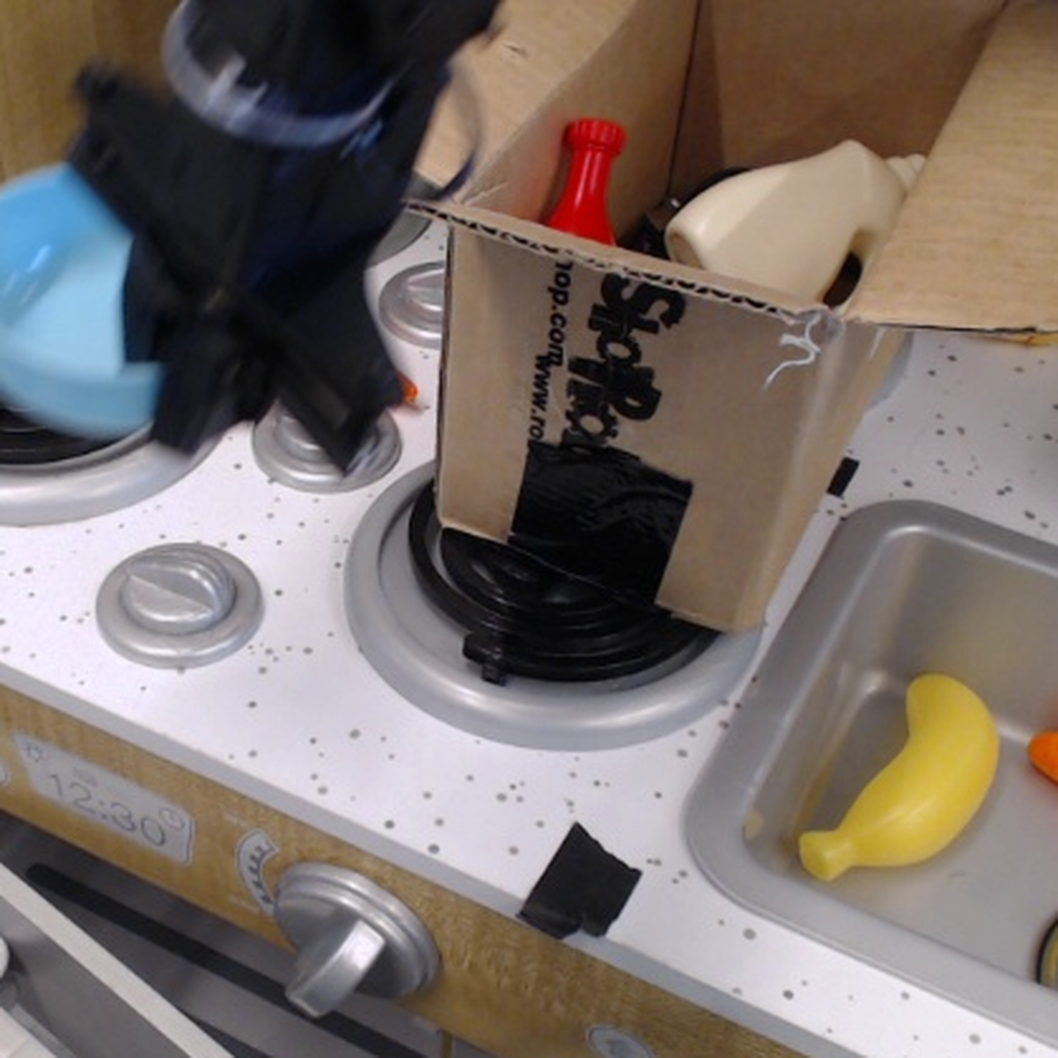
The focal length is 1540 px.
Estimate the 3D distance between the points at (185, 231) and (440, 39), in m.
0.07
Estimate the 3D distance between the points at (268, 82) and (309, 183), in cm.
2.9
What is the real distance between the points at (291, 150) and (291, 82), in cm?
1.7
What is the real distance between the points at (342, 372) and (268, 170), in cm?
4.2
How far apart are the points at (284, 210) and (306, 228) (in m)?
0.01
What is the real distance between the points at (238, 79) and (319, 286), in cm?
5.2
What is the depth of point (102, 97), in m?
0.32
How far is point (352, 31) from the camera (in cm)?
26.4
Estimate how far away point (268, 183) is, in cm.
28.5
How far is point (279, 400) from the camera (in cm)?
32.8
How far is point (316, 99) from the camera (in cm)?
27.4
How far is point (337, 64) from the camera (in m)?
0.27
